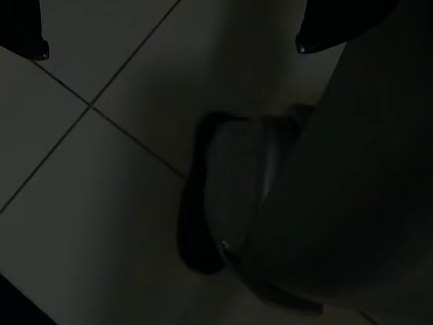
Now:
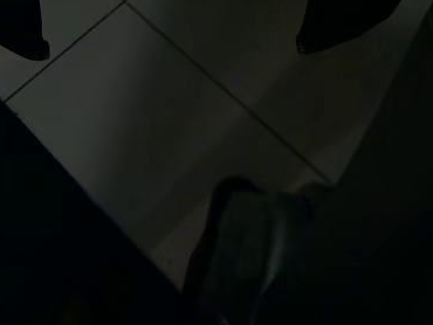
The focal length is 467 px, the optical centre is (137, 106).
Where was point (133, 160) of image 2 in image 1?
[126, 298]
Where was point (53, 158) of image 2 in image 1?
[37, 306]
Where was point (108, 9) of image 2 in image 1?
[73, 118]
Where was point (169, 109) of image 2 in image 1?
[157, 232]
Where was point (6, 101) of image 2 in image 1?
out of view
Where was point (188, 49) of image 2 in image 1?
[169, 157]
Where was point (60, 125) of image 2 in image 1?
[39, 266]
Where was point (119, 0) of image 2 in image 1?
[85, 105]
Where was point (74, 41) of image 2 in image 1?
[40, 161]
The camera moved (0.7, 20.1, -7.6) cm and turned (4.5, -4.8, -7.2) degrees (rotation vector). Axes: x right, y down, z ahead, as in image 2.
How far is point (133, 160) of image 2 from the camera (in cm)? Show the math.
Same point in image 1: (126, 298)
Lens distortion: small
Corrected for the turn = (126, 298) rotated by (-4.5, 4.8, 7.2) degrees = (138, 342)
Disparity in y = 342 - 160 = 182 px
Pixels from centre = 342 - 106 = 236 px
Depth = (focal length * move down - pixels from centre * move ahead) / disparity = (467 * 20.1 - 236 * (-7.6)) / 182 = (9386.7 - (-1793.6)) / 182 = 11180.3 / 182 = 61.4 cm
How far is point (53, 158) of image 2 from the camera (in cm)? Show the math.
Same point in image 1: (37, 306)
Lens distortion: small
Corrected for the turn = (37, 306) rotated by (-4.5, 4.8, 7.2) degrees = (47, 335)
Disparity in y = 335 - 158 = 177 px
Pixels from centre = 335 - 106 = 229 px
Depth = (focal length * move down - pixels from centre * move ahead) / disparity = (467 * 20.1 - 229 * (-7.6)) / 177 = (9386.7 - (-1740.4)) / 177 = 11127.1 / 177 = 62.9 cm
